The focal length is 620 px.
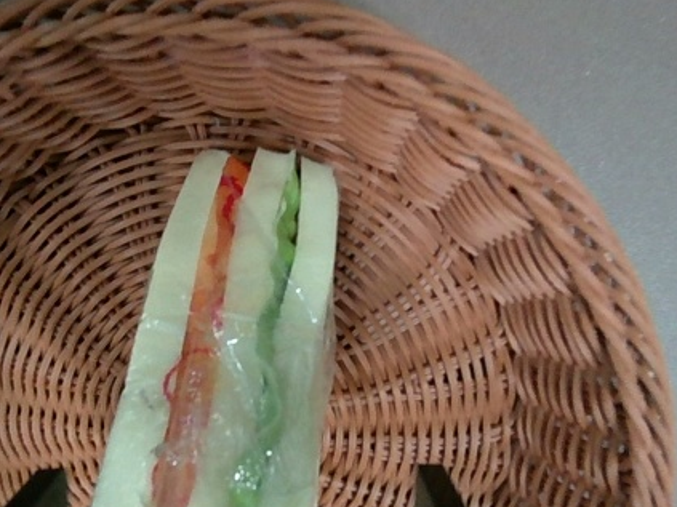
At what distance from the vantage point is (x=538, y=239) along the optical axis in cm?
18.0

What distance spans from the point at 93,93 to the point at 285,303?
91mm

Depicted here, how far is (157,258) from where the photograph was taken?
170 millimetres

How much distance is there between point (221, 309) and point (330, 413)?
0.268ft

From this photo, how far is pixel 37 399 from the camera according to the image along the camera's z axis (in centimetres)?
23.4

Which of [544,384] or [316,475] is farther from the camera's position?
[544,384]

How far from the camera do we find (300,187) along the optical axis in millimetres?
188

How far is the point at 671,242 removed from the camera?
0.219 m

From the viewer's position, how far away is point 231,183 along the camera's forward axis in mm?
186

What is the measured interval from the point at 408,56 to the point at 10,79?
0.113 meters

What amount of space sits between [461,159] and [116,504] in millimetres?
123

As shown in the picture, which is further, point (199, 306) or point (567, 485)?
point (567, 485)

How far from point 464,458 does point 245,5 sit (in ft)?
0.560

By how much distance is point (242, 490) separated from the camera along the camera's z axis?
140 mm

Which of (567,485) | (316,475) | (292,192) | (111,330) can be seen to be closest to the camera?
(316,475)

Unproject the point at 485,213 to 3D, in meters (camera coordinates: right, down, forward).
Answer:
(0.044, -0.012, 0.188)

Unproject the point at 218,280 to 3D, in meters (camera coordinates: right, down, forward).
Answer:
(-0.032, 0.007, 0.166)

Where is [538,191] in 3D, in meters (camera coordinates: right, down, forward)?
(0.053, -0.017, 0.165)

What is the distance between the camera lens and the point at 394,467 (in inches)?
9.06

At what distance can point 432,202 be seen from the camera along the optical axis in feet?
0.663

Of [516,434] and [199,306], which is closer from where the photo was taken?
[199,306]

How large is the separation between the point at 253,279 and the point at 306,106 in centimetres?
5.8

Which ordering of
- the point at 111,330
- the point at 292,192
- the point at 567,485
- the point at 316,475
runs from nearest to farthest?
the point at 316,475 < the point at 292,192 < the point at 567,485 < the point at 111,330
